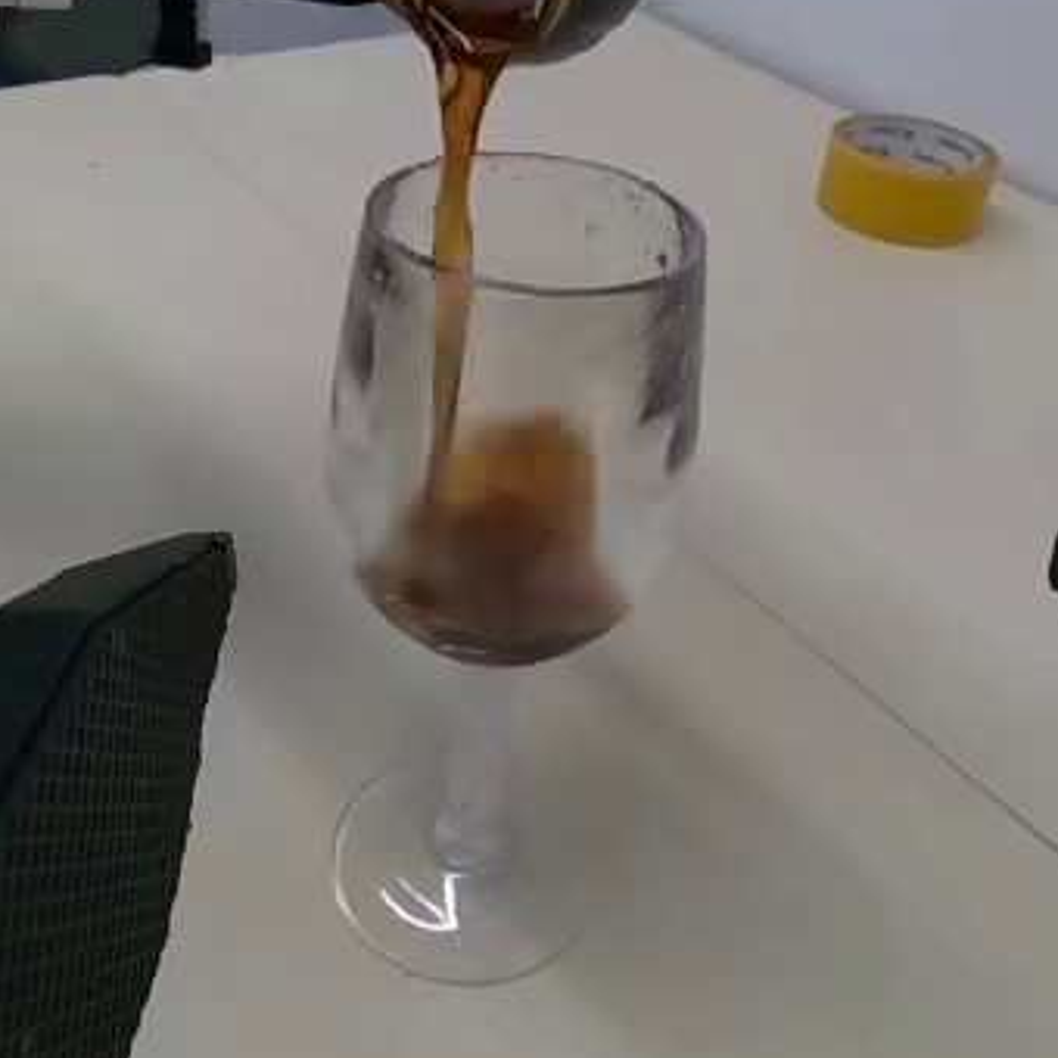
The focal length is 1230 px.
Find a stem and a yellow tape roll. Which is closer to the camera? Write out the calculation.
Stem: at (468, 835), depth ≈ 31.3 cm
Yellow tape roll: at (903, 182), depth ≈ 59.8 cm
Depths: 31.3 < 59.8
Answer: stem
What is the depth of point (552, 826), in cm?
31.9
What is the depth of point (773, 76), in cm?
79.7
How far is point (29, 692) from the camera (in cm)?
6.9
